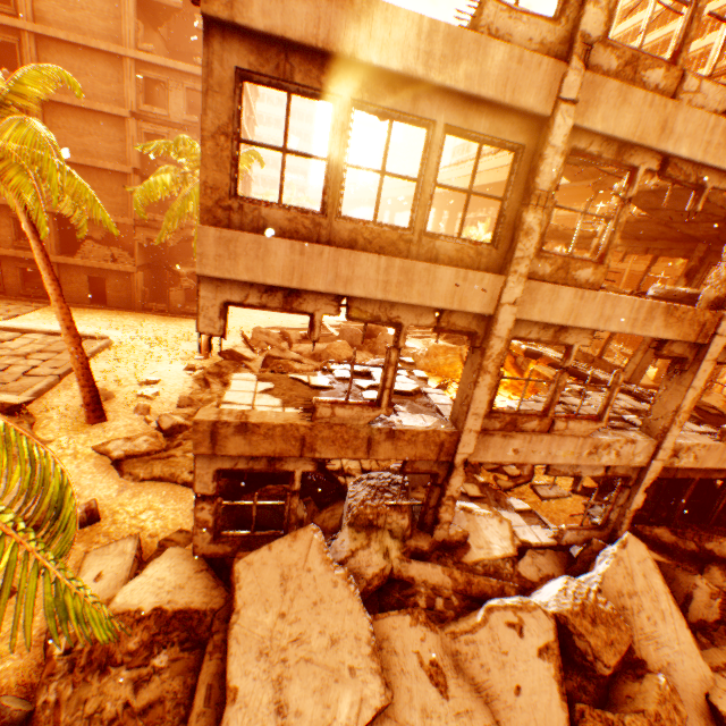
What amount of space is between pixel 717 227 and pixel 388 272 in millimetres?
12331

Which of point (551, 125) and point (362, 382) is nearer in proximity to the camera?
point (551, 125)

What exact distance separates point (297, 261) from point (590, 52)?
522cm

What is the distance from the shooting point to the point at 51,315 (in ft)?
75.1

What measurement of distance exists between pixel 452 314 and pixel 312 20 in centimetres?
439

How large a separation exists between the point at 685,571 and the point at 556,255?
7438 mm

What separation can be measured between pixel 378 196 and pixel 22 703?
9.24 meters

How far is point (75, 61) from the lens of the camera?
21062 mm

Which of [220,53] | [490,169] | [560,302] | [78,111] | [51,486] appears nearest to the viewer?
[51,486]

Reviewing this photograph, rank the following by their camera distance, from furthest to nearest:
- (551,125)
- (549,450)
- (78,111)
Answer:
(78,111), (549,450), (551,125)

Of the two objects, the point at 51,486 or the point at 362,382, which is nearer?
the point at 51,486

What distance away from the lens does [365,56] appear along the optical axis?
184 inches

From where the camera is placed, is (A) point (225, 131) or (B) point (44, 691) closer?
(A) point (225, 131)

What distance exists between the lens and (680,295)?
29.7 feet

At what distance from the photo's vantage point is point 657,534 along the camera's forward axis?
30.5ft

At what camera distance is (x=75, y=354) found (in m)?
11.6

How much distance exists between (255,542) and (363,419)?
335cm

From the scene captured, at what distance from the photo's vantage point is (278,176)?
6172 cm

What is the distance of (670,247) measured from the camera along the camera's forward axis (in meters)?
14.2

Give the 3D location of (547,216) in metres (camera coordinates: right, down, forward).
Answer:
(3.05, -2.43, 6.02)

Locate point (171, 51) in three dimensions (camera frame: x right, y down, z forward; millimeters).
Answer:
(-14341, -23362, 27234)

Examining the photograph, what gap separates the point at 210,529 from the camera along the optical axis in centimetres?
685

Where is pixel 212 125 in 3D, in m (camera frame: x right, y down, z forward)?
(-1.95, -3.08, 4.71)
